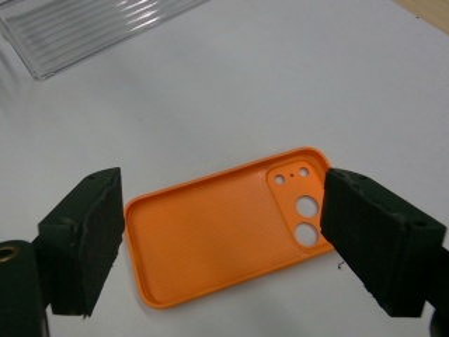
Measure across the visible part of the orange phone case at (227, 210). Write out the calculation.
Physical size ≈ 7.6 cm
Edges: (216, 172), (249, 280)
Apparent size = √((249 - 216)² + (280 - 172)²) = 113 px
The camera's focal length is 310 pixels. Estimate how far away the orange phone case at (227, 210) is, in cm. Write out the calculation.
Distance = focal length × physical size / apparent size = 310 × 7.6 / 113 = 20.8 cm
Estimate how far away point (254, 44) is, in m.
0.293
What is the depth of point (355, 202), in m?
0.082
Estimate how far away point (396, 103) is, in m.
0.263
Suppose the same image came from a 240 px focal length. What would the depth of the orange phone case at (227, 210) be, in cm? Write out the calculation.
Distance = focal length × physical size / apparent size = 240 × 7.6 / 113 = 16.1 cm
